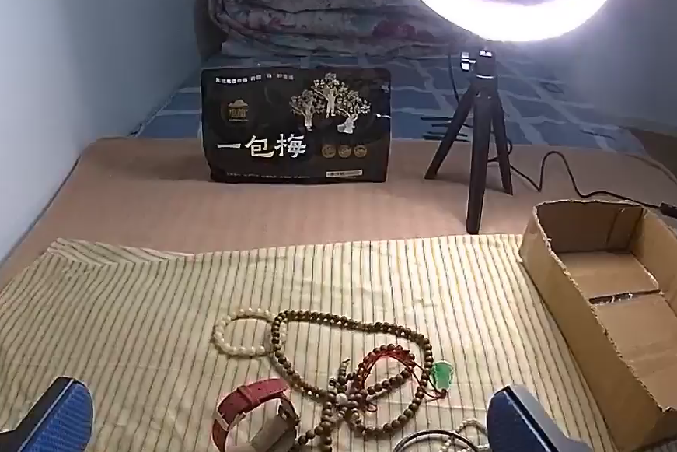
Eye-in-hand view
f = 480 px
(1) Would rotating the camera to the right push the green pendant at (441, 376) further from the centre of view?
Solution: No
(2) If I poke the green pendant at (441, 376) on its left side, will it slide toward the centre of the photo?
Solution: No
